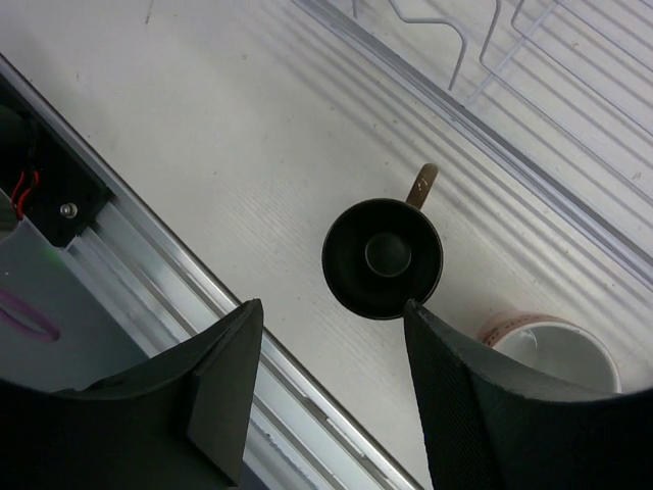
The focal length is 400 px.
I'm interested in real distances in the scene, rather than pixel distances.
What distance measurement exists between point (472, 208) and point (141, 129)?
27.8 centimetres

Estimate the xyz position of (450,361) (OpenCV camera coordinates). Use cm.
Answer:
(2.7, 2.5, 9.2)

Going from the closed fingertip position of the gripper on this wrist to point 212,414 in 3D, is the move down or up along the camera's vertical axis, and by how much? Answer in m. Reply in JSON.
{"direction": "down", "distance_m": 0.018}

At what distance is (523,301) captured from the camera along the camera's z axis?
0.29 metres

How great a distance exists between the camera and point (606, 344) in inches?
10.90

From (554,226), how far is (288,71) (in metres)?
0.23

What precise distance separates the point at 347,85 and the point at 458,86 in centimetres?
8.2

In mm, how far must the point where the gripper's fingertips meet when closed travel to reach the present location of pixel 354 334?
166

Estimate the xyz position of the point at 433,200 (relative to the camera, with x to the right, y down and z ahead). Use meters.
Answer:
(0.073, -0.037, 0.296)

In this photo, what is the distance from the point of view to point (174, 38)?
1.089ft

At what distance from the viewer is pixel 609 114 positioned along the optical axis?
0.900 ft

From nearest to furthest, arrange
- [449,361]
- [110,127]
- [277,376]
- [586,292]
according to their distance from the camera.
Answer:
1. [449,361]
2. [586,292]
3. [277,376]
4. [110,127]

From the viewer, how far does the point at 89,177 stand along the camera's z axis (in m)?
0.33

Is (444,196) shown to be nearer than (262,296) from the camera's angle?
Yes

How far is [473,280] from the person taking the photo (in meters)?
0.29

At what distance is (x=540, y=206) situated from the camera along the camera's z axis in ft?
0.93

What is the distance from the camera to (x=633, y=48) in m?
0.27

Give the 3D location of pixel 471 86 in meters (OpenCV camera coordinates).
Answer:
(0.100, -0.120, 0.291)

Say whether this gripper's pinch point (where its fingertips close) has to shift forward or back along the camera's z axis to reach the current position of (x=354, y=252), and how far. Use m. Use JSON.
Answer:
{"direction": "forward", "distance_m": 0.135}

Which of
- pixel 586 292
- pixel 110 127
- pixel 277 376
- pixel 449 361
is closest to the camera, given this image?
pixel 449 361

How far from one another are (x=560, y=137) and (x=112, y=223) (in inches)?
14.17

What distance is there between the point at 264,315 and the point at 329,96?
179mm

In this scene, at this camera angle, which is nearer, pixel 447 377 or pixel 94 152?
pixel 447 377

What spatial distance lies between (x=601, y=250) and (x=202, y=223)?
29.9 cm

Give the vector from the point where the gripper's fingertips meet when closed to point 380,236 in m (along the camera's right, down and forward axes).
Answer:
(0.035, -0.029, 0.147)

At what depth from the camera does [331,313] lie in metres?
0.31
